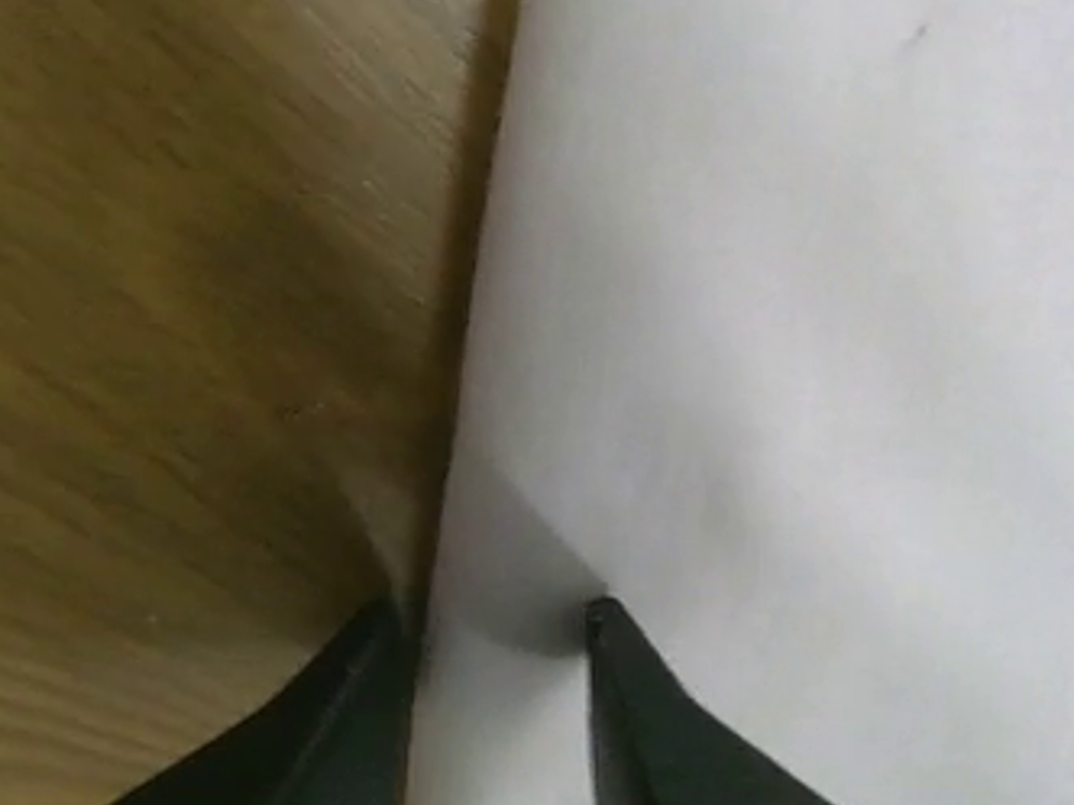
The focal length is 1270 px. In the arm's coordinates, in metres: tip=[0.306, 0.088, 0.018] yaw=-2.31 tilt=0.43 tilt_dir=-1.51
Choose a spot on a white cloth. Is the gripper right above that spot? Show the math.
White cloth: at (1023, 292)
Going straight down, the gripper lands at: (477, 604)
Offset right in the image ≈ 0.069 m
Offset up in the image ≈ 0.032 m
Image right, in the arm's axes = (cos(yaw), sin(yaw)) = (cos(-2.31), sin(-2.31)) = (-0.674, -0.739)
Image up, in the arm's axes = (-sin(yaw), cos(yaw)) = (0.739, -0.674)
Move = offset right × image right + offset up × image up = 0.069 × (-0.674, -0.739) + 0.032 × (0.739, -0.674) = (-0.023, -0.073) m
New position = tip + move = (0.306, 0.088) + (-0.023, -0.073) = (0.283, 0.015) m
Distance to move = √((-0.023)² + (-0.073)²) = 0.077 m
Lined up (within 0.02 m)? 0.077 ≥ 0.02, so no
